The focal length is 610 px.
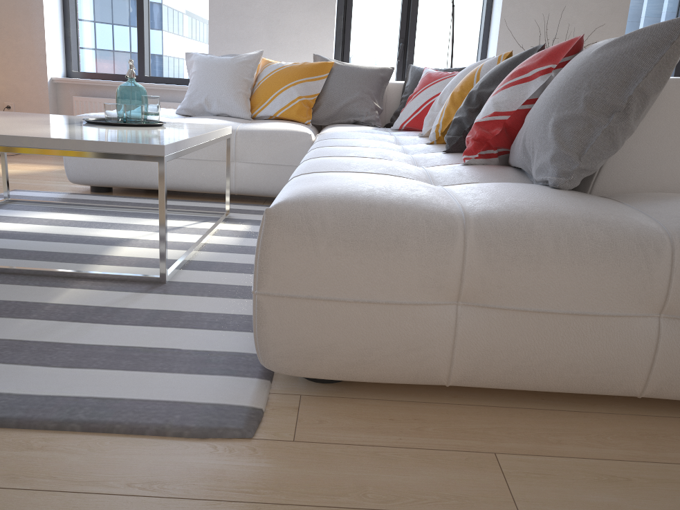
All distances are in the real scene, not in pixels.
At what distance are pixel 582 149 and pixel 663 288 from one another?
0.42m

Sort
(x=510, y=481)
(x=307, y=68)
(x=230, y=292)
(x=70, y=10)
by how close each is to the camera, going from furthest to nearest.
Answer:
(x=70, y=10)
(x=307, y=68)
(x=230, y=292)
(x=510, y=481)

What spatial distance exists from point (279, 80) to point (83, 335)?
8.66 feet

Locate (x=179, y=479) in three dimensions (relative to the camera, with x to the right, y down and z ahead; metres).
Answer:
(-0.26, 0.37, 1.01)

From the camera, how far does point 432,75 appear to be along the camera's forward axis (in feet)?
12.0

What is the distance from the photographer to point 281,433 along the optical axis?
1.16m

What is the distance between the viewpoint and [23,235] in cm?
240

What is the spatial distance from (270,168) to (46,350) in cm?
202

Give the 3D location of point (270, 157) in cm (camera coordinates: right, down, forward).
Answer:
(-37, -52, 329)

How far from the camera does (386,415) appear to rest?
4.11ft

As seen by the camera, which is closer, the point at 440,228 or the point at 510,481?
the point at 510,481

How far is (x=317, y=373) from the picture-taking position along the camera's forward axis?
128 centimetres

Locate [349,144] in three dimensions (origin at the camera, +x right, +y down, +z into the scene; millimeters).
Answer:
(40, -453, 2510)

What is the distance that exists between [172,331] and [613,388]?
1.05 metres

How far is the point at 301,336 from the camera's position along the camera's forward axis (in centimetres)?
124

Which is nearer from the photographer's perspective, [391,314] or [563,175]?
[391,314]

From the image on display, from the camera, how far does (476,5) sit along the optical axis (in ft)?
17.2

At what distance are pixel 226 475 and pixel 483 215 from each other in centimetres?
69

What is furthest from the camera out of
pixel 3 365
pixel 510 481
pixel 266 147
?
pixel 266 147

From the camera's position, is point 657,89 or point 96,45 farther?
point 96,45

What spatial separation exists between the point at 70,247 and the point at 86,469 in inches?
56.5

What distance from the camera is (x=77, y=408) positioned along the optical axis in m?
1.18

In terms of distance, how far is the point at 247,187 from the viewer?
3.34 m
